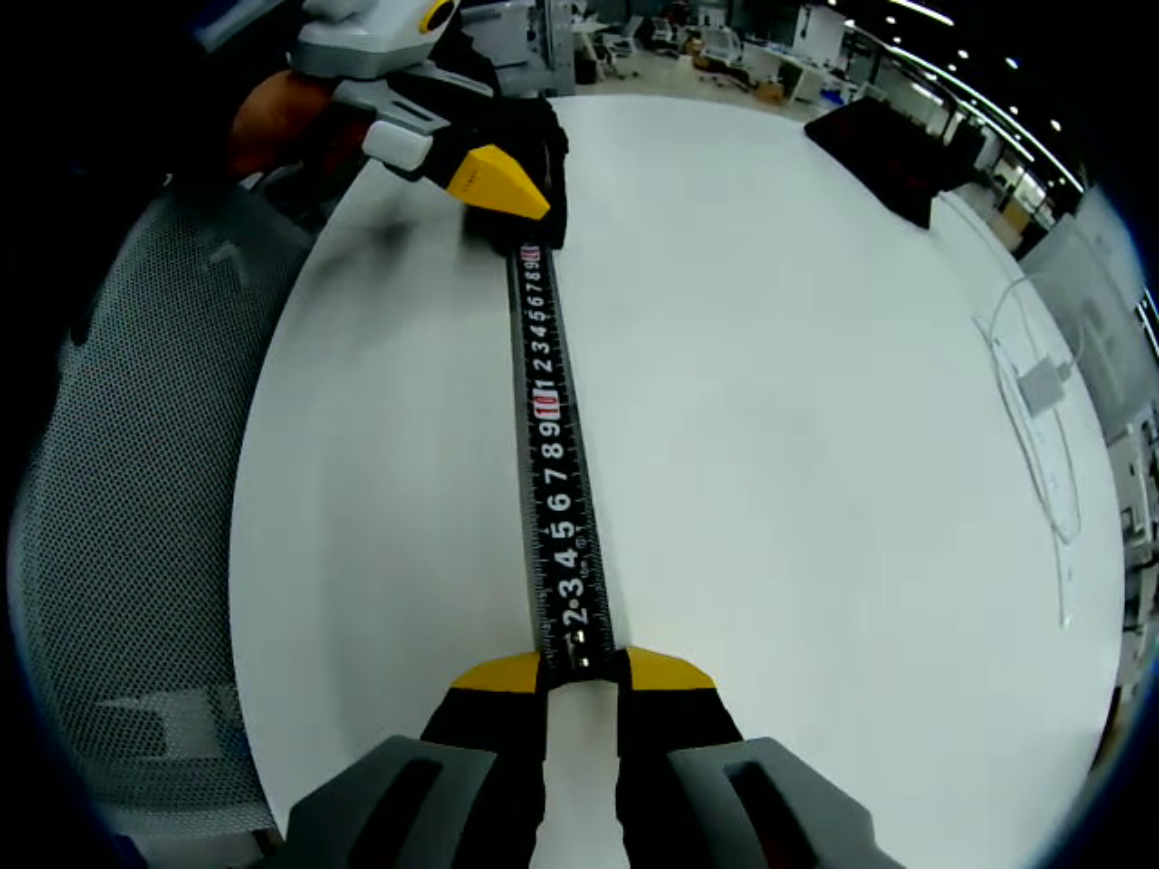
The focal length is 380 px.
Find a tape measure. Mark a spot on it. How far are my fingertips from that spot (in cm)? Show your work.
Where the fingertips would meet: at (595, 635), depth ≈ 12.5 cm
Tape measure: at (565, 565), depth ≈ 11.6 cm
Forward = object depth - fingertip depth = 11.6 - 12.5 = -0.9 cm
Right of the fingertips ≈ -1.0 cm
Down from the fingertips ≈ -2.9 cm
Distance = sqrt(forward^2 + right^2 + down^2) = sqrt((-0.9)^2 + (-1.0)^2 + (-2.9)^2) = 3.2 cm
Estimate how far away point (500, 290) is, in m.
0.188
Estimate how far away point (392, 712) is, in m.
0.116
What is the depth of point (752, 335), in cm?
17.5
